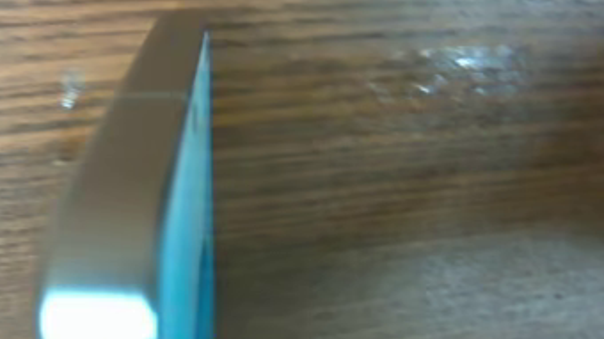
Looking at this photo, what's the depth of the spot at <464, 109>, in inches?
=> 4.8 in.
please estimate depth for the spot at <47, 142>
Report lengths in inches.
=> 3.7 in.
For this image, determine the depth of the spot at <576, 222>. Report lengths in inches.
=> 5.8 in.
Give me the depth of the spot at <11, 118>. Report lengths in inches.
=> 3.5 in.
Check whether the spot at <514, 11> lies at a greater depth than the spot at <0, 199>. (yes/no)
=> Yes.
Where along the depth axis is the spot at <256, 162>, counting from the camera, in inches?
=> 4.3 in.
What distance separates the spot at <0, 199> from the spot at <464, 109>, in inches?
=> 3.6 in.
